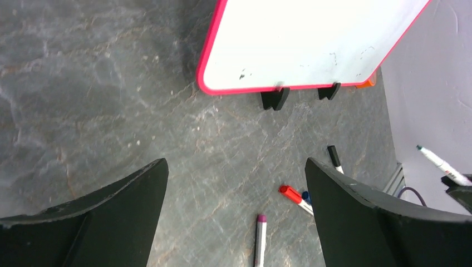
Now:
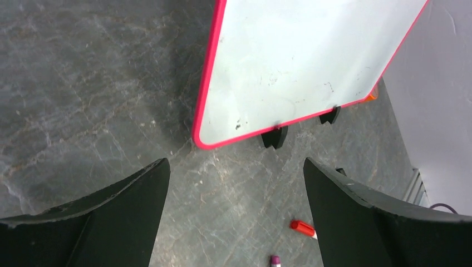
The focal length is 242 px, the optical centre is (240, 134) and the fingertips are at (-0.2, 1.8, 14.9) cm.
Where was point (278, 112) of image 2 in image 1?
[282, 72]
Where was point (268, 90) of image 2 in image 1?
[275, 46]
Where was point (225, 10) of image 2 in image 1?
out of view
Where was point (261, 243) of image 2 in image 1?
[250, 200]
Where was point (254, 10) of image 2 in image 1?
out of view
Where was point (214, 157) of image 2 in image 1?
[213, 106]
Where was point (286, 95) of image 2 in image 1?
[292, 56]
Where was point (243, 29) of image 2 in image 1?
out of view
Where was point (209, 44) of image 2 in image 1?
out of view
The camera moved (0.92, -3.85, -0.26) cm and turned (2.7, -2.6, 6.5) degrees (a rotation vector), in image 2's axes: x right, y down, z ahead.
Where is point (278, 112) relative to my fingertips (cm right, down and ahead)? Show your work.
Same point in image 1: (282, 72)
Lens distortion: small
With the camera's turn undone = (282, 72) rotated by (-2.7, 2.6, -6.5) degrees = (286, 79)
Disparity in y = 79 - 112 = -33 px
Pixels from centre = 79 - 134 = -55 px
Depth = (focal length * move down - pixels from centre * move ahead) / disparity = (242 * (-3.85) - (-55) * (-0.26)) / (-33) = (-931.7 - 14.3) / (-33) = -946 / (-33) = 28.7 cm
Right of the camera = (x - centre x) * depth / focal length = (278 - 240) * 28.7 / 242 = 4.5 cm
Down from the camera = (y - centre y) * depth / focal length = (112 - 134) * 28.7 / 242 = -2.6 cm
Offset = (right, down, depth) - fingertips = (4.5, -2.6, 28.7) - (-0.2, 1.8, 14.9) = (4.7, -4.4, 13.8) cm
Between the fingers? no
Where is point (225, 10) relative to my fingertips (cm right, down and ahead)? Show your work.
Same point in image 1: out of view, so can't triangulate
Depth ~ 15.5 cm
Right of the camera = (x - centre x) * depth / focal length = (225 - 240) * 15.5 / 242 = -1.0 cm
Down from the camera = (y - centre y) * depth / focal length = (10 - 134) * 15.5 / 242 = -7.9 cm
Offset = (right, down, depth) - fingertips = (-1.0, -7.9, 15.5) - (-0.2, 1.8, 14.9) = (-0.8, -9.7, 0.6) cm
Between the fingers? no
